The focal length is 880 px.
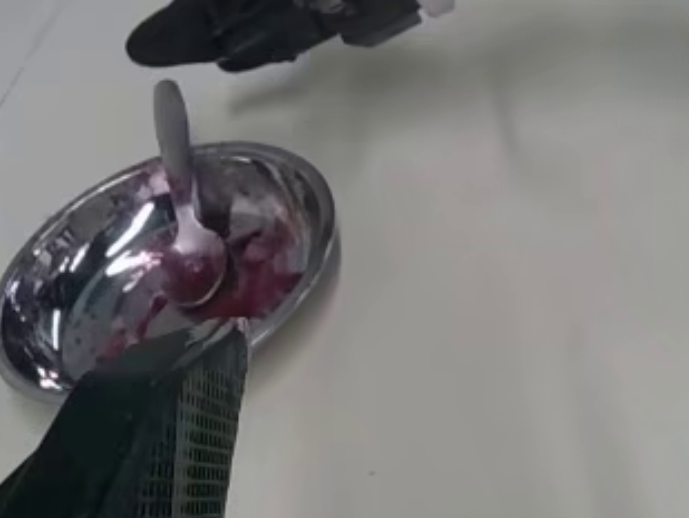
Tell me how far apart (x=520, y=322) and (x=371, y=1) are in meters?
0.14

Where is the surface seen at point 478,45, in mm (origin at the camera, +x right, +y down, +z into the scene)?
(67, -105, 433)

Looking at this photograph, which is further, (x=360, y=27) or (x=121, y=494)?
(x=360, y=27)

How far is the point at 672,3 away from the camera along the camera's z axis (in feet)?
1.36

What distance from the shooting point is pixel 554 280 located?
1.017 ft

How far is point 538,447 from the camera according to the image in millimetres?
262

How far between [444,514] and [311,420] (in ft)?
0.20

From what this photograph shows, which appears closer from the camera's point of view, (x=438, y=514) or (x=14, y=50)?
(x=438, y=514)

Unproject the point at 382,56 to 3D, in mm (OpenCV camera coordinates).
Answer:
(20, -103, 450)

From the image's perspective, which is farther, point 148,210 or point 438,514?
point 148,210

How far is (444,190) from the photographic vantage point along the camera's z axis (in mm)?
362

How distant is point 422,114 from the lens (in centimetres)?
40.4

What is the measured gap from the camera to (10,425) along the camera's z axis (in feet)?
1.13

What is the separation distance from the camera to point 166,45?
0.39 meters

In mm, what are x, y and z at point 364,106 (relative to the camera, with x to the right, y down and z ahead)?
(10, -73, 424)

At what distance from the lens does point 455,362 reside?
11.68 inches

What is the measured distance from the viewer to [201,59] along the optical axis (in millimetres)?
384

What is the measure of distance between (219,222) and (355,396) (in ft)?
0.38

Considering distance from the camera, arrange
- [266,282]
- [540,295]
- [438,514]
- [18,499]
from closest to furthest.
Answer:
[18,499], [438,514], [540,295], [266,282]

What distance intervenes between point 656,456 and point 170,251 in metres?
0.22

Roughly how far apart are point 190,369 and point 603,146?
29.9 centimetres

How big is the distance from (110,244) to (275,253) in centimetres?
7.3

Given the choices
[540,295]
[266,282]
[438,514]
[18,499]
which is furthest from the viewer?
[266,282]
